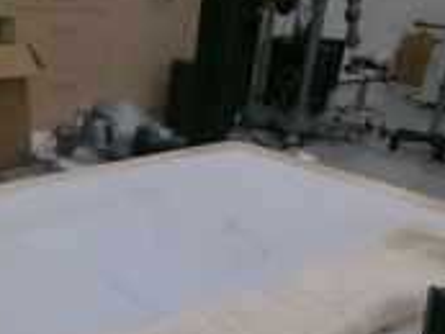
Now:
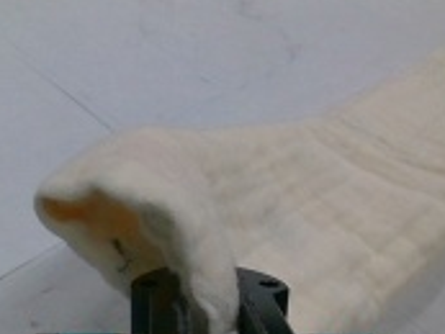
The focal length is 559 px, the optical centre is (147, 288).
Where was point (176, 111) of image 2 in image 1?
[179, 288]
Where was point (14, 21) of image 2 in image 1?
[73, 243]
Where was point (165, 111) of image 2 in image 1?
[172, 289]
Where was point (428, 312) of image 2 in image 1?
out of view
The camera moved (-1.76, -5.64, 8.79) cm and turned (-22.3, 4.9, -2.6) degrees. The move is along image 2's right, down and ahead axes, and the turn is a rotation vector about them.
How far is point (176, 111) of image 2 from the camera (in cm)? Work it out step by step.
In image 1: (179, 288)
Lens distortion: small
With the camera's turn undone = (179, 288) rotated by (22.3, -4.9, 2.6) degrees = (136, 59)
Disparity in y = 59 - 111 = -52 px
Pixels from centre = 59 - 288 = -229 px
Depth = (focal length * move down - pixels from centre * move ahead) / disparity = (559 * (-5.64) - (-229) * 8.79) / (-52) = (-3152.76 - (-2012.91)) / (-52) = -1139.85 / (-52) = 21.9 cm
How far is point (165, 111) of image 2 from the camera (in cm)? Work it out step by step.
In image 1: (172, 289)
Lens distortion: small
With the camera's turn undone = (172, 289) rotated by (22.3, -4.9, 2.6) degrees = (129, 60)
Disparity in y = 60 - 111 = -51 px
Pixels from centre = 60 - 288 = -228 px
Depth = (focal length * move down - pixels from centre * move ahead) / disparity = (559 * (-5.64) - (-228) * 8.79) / (-51) = (-3152.76 - (-2004.12)) / (-51) = -1148.64 / (-51) = 22.5 cm
